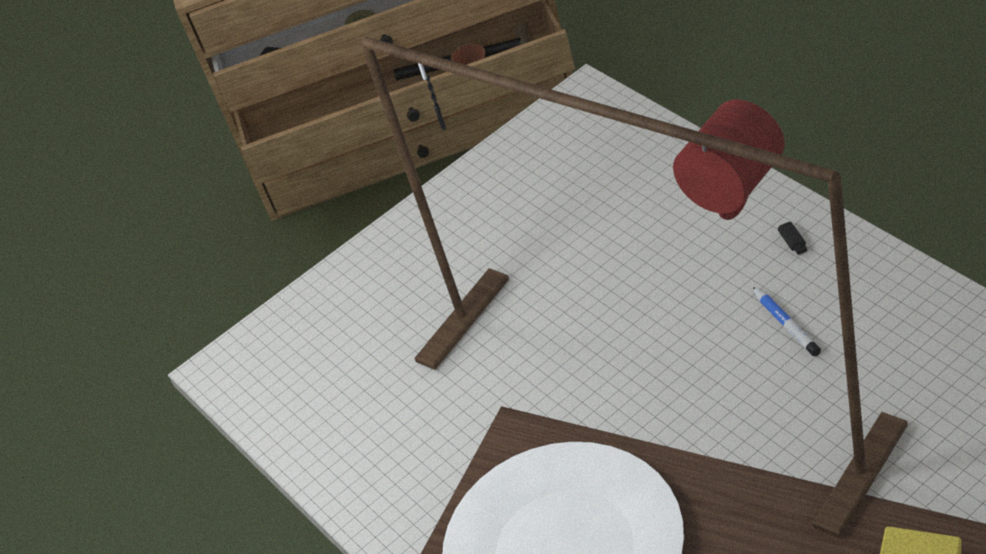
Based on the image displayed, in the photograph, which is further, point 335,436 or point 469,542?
point 335,436

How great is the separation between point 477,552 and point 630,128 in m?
0.68

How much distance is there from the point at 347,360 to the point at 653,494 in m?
0.45

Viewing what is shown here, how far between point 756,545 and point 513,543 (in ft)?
0.85

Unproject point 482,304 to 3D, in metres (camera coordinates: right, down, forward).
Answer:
(-0.013, 0.033, 1.958)

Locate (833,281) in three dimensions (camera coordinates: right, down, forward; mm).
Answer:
(400, 5, 1878)

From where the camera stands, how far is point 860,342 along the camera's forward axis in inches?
71.20

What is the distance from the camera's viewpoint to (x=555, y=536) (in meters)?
1.71

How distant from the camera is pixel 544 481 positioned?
176.0 cm

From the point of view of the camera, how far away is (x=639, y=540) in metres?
1.68

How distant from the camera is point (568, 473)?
1759 millimetres

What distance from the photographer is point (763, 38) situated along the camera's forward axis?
362.8 cm

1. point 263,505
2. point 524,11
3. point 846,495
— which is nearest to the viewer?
point 846,495

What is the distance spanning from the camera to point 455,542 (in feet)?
5.65

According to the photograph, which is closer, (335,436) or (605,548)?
(605,548)

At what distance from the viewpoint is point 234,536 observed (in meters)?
2.99

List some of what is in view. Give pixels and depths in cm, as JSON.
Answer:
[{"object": "mug", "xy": [723, 170], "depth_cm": 145.1}]

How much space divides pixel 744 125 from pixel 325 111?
2.02 m
